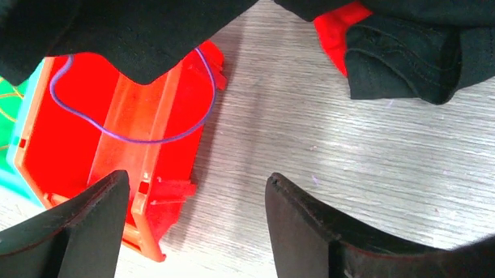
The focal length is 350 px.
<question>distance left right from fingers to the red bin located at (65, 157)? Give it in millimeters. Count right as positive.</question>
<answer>-113</answer>
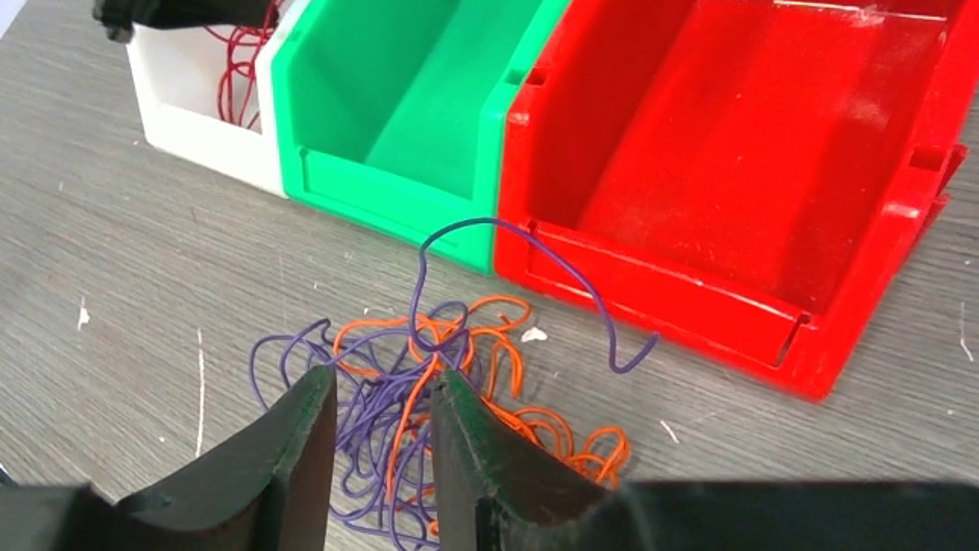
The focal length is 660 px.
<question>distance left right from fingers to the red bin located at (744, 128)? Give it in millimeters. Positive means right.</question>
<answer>+148</answer>
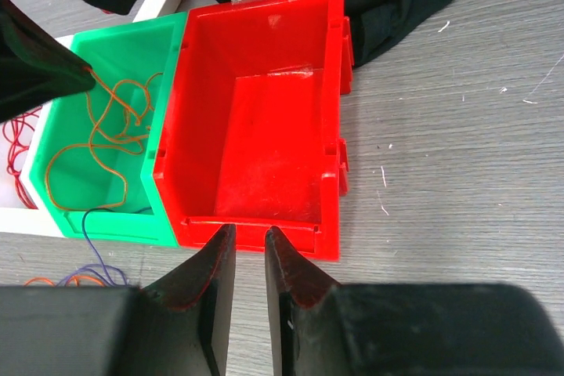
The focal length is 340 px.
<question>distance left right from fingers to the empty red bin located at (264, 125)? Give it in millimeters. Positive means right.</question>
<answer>+12</answer>
